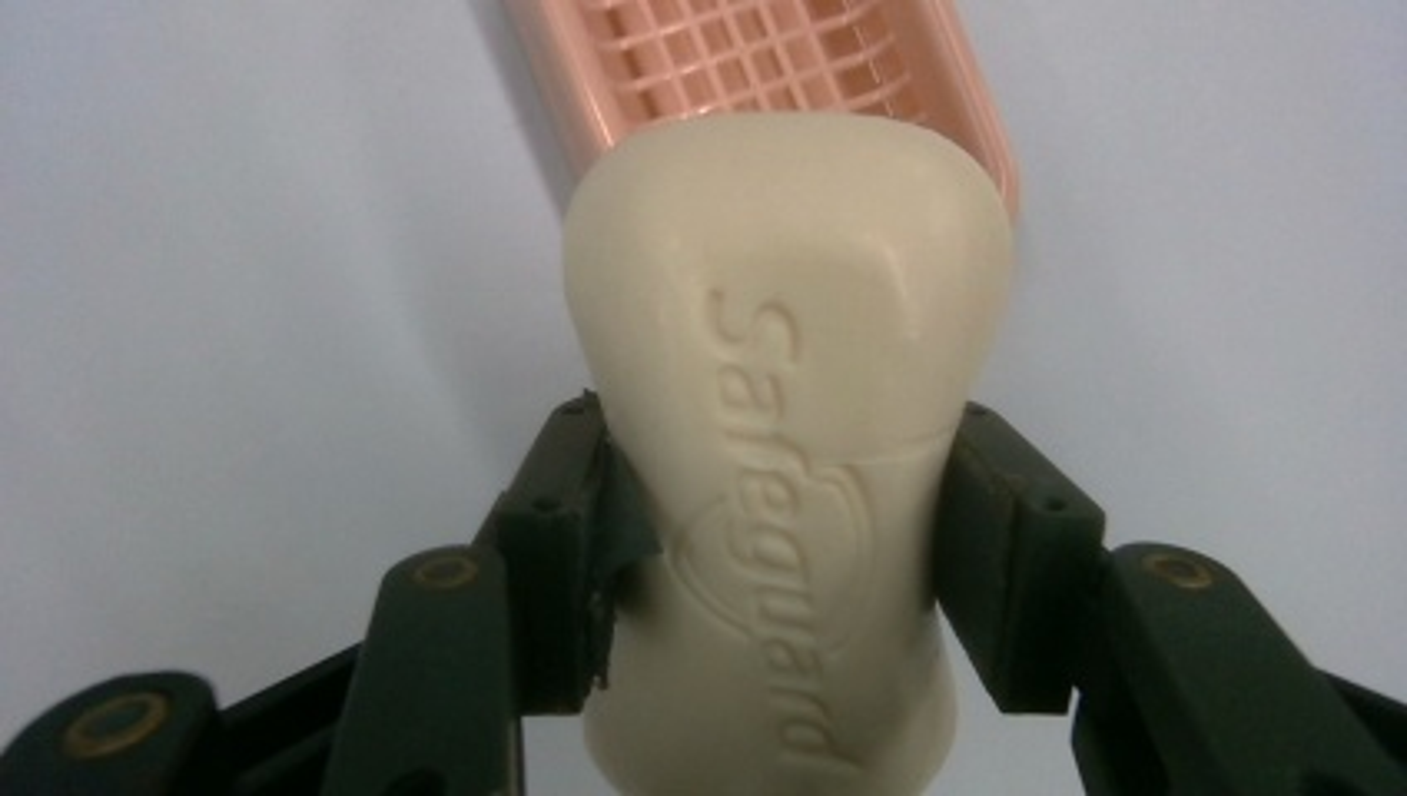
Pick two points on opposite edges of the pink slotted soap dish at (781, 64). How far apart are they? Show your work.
Real span ≈ 10.5 cm
Edge pixels: (545, 107), (993, 107)
Apparent span = 993 - 545 = 448 px
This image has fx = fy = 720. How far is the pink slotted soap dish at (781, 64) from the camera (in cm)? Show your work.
Distance from the camera = focal length * real span / apparent span = 720 * 10.5 / 448 = 16.9 cm
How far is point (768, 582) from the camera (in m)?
0.08
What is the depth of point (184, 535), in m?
0.15
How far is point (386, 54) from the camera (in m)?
0.17
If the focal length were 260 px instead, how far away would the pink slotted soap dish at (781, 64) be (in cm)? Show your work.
Distance from the camera = focal length * real span / apparent span = 260 * 10.5 / 448 = 6.1 cm
